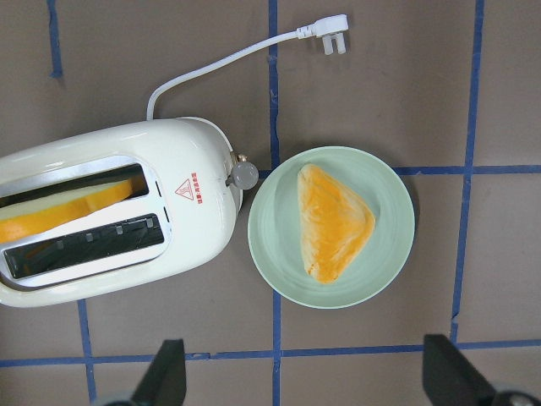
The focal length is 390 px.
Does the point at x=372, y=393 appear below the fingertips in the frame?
yes
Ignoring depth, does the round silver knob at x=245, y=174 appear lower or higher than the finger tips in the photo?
higher
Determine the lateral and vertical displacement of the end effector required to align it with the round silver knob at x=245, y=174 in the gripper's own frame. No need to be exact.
4 centimeters to the left; 7 centimeters up
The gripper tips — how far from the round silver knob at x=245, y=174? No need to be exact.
approx. 19 centimeters
